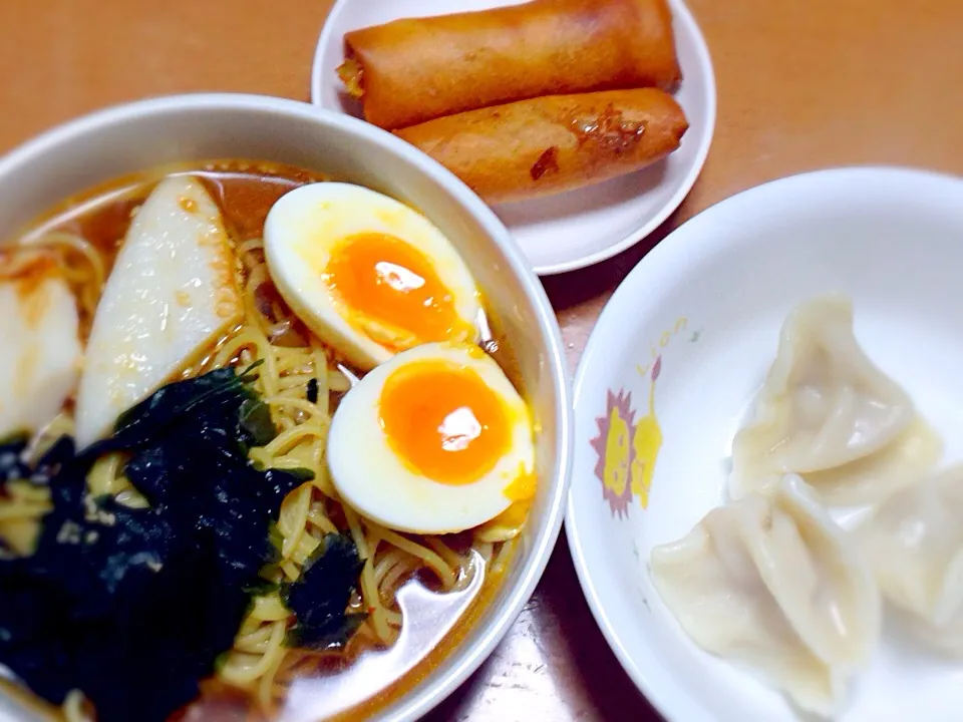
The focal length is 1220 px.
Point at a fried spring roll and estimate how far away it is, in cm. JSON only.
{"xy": [553, 140], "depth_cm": 35.0}
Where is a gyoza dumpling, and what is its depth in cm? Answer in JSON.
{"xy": [830, 415], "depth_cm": 34.4}
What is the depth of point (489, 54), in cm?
35.6
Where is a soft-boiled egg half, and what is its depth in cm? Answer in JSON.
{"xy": [368, 273], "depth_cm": 30.2}
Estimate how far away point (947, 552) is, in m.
0.330
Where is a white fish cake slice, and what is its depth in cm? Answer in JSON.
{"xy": [158, 303], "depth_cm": 28.9}
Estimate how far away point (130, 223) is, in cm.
29.6
